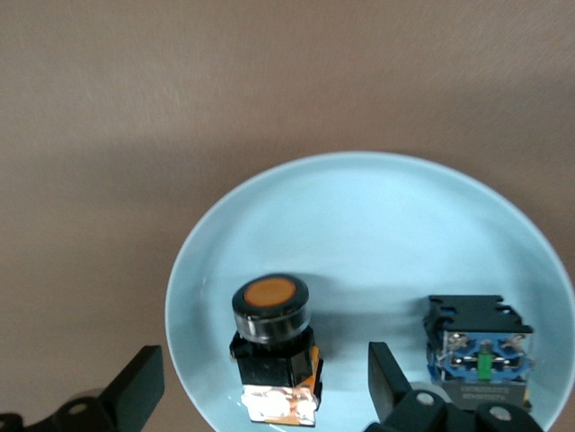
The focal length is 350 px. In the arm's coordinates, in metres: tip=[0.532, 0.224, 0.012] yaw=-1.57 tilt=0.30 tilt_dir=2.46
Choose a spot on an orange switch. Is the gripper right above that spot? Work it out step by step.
Orange switch: pixel (273, 355)
Where the gripper would land: (268, 351)
Gap right in the picture ≈ 0.004 m
Gap up in the picture ≈ 0.005 m
Picture right, in the arm's axes = (cos(yaw), sin(yaw)) = (cos(-1.57), sin(-1.57)) = (0.001, -1.000)
Picture up, in the arm's axes = (-sin(yaw), cos(yaw)) = (1.000, 0.001)
Move = gap right × picture right + gap up × picture up = 0.004 × (0.001, -1.000) + 0.005 × (1.000, 0.001) = (0.005, -0.004) m
Target = tip + move = (0.532, 0.224) + (0.005, -0.004) = (0.537, 0.220) m
Distance to move = √(0.005² + (-0.004)²) = 0.006 m
Lined up (within 0.02 m)? 0.006 < 0.02, so yes
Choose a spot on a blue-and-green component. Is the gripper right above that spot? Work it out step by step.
Blue-and-green component: pixel (479, 353)
Where the gripper would land: (268, 351)
Gap right in the picture ≈ 0.089 m
Gap up in the picture ≈ 0.015 m
Picture right, in the arm's axes = (cos(yaw), sin(yaw)) = (cos(-1.57), sin(-1.57)) = (0.001, -1.000)
Picture up, in the arm's axes = (-sin(yaw), cos(yaw)) = (1.000, 0.001)
Move = gap right × picture right + gap up × picture up = 0.089 × (0.001, -1.000) + 0.015 × (1.000, 0.001) = (0.015, -0.089) m
Target = tip + move = (0.532, 0.224) + (0.015, -0.089) = (0.547, 0.135) m
Distance to move = √(0.015² + (-0.089)²) = 0.090 m
Lined up (within 0.02 m)? 0.090 ≥ 0.02, so no
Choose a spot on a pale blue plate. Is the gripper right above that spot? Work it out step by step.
Pale blue plate: pixel (359, 208)
Where the gripper would land: (268, 351)
Gap right in the picture ≈ 0.039 m
Gap up in the picture ≈ 0.066 m
Picture right, in the arm's axes = (cos(yaw), sin(yaw)) = (cos(-1.57), sin(-1.57)) = (0.001, -1.000)
Picture up, in the arm's axes = (-sin(yaw), cos(yaw)) = (1.000, 0.001)
Move = gap right × picture right + gap up × picture up = 0.039 × (0.001, -1.000) + 0.066 × (1.000, 0.001) = (0.066, -0.039) m
Target = tip + move = (0.532, 0.224) + (0.066, -0.039) = (0.598, 0.185) m
Distance to move = √(0.066² + (-0.039)²) = 0.077 m
Lined up (within 0.02 m)? 0.077 ≥ 0.02, so no
